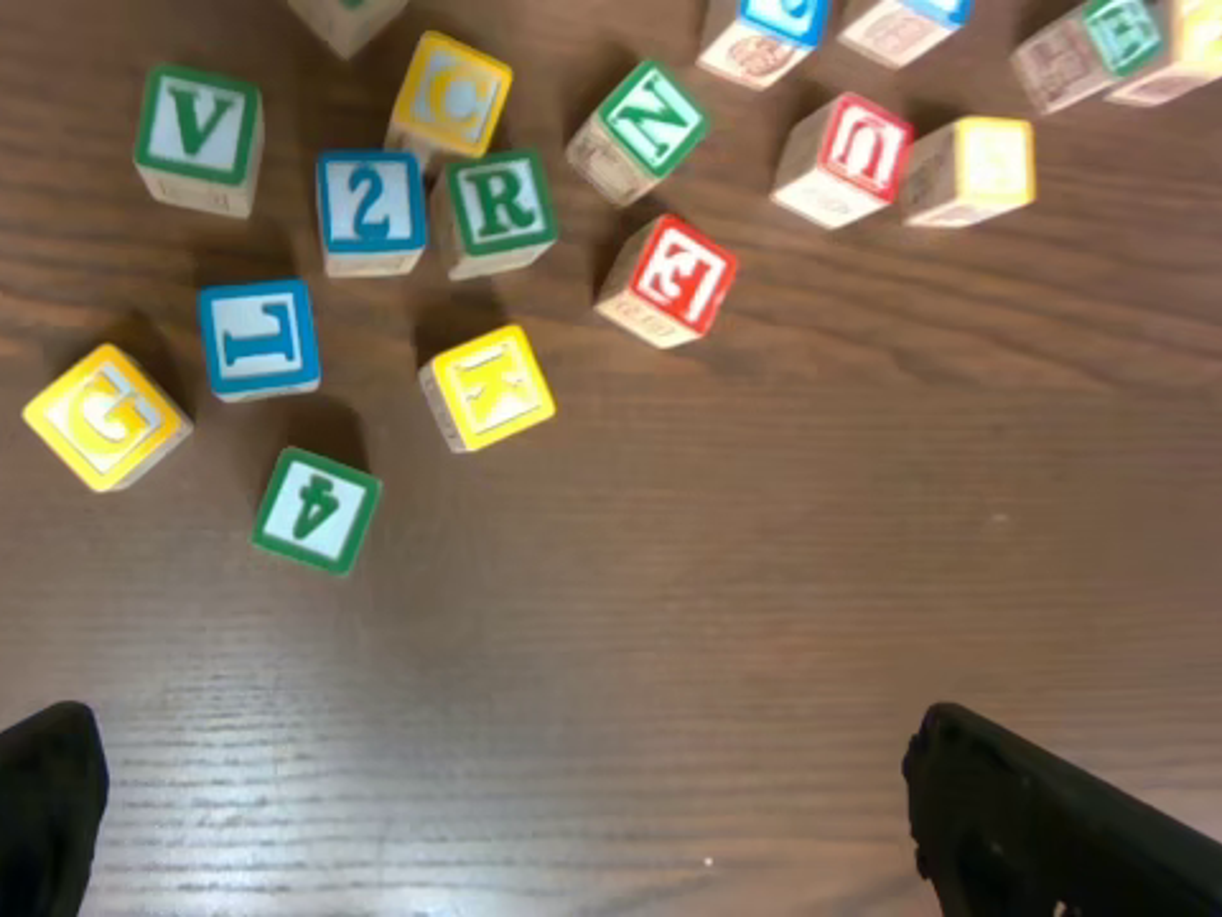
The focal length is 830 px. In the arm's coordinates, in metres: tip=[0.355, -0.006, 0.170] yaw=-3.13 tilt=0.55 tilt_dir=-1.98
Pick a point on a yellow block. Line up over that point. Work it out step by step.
Yellow block: pixel (454, 90)
Where the gripper would land: (360, 585)
Error right in the picture ≈ 0.023 m
Error up in the picture ≈ 0.151 m
Picture right, in the arm's axes = (cos(yaw), sin(yaw)) = (cos(-3.13), sin(-3.13)) = (-1.000, -0.012)
Picture up, in the arm's axes = (-sin(yaw), cos(yaw)) = (0.012, -1.000)
Move = error right · picture right + error up · picture up = 0.023 · (-1.000, -0.012) + 0.151 · (0.012, -1.000) = (-0.021, -0.151) m
Target = tip + move = (0.355, -0.006) + (-0.021, -0.151) = (0.334, -0.157) m
Length of the move = √((-0.021)² + (-0.151)²) = 0.152 m
Already lined up (within 0.02 m)? 0.152 ≥ 0.02, so no
